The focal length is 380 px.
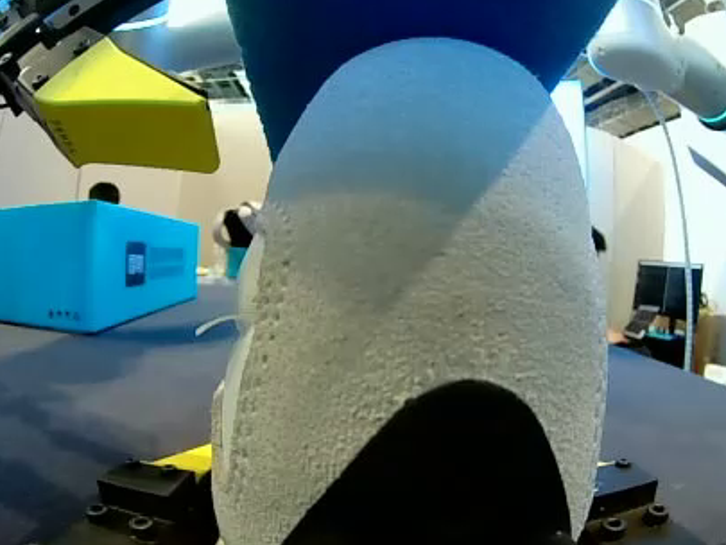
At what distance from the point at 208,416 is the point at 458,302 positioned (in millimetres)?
184

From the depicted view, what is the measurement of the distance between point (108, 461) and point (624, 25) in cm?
62.0

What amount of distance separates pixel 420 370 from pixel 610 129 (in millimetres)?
5418

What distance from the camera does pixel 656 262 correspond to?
197.6 centimetres

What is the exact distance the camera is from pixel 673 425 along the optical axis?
17.4 centimetres

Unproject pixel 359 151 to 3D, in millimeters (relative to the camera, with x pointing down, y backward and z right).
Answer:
(-20, -60, -1)

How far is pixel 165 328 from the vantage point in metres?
0.395

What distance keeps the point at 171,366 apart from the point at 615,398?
0.350 metres

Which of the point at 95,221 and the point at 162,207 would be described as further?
the point at 162,207

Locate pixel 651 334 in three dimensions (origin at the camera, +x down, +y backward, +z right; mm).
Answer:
(332, -1730, 1686)

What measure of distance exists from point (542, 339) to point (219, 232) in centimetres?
200.2

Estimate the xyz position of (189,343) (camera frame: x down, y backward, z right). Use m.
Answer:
(0.068, -0.346, -0.174)

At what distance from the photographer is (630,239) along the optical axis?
2.187m

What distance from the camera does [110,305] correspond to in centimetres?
36.1

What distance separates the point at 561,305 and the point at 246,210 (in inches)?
74.57

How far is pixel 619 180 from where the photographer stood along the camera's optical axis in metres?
2.128

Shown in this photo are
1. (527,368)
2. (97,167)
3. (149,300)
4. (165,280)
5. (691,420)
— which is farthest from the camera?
(97,167)

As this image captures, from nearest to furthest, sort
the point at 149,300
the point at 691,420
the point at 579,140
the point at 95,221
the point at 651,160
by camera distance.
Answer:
the point at 691,420, the point at 95,221, the point at 149,300, the point at 579,140, the point at 651,160

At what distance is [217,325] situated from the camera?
438 mm

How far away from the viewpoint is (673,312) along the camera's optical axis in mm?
1780

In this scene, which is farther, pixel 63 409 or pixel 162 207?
pixel 162 207

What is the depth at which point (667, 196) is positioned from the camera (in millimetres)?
2419

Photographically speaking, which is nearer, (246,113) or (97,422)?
(97,422)
